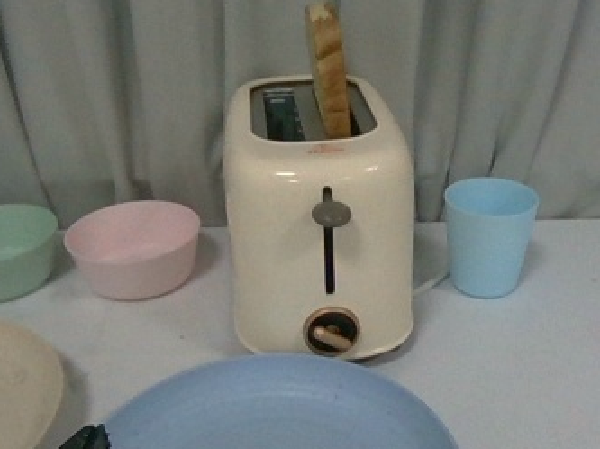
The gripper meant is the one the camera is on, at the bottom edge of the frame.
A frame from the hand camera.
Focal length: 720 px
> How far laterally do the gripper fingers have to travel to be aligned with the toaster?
Should be 0.004 meters left.
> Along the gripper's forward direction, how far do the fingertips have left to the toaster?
About 0.331 meters.
